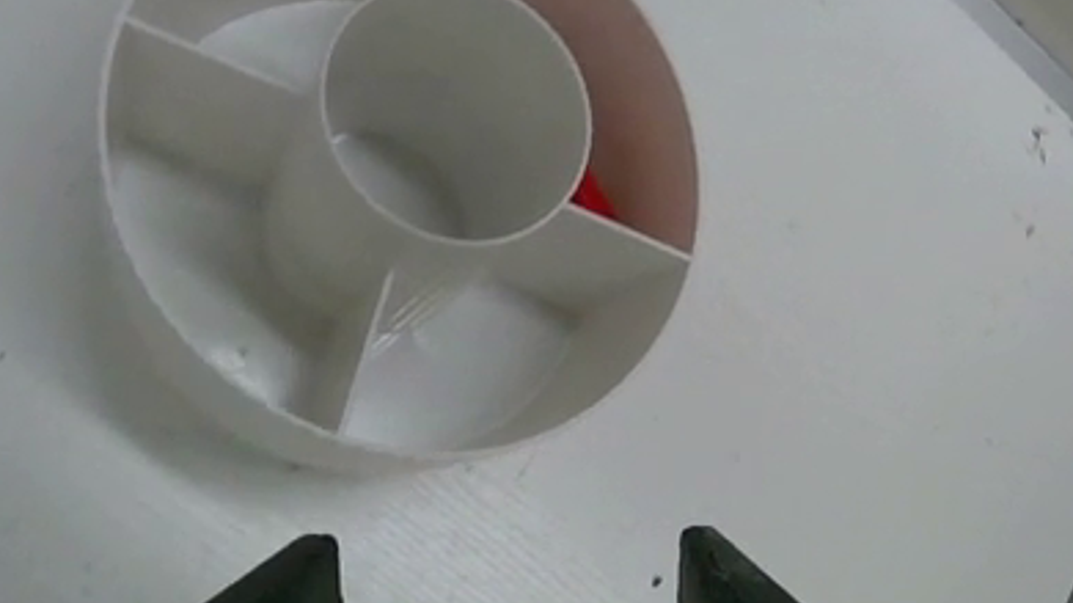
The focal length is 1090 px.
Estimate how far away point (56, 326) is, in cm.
31.1
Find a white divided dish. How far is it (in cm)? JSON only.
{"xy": [372, 70], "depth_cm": 26.7}
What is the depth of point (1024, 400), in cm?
44.6
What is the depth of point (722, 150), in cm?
40.5
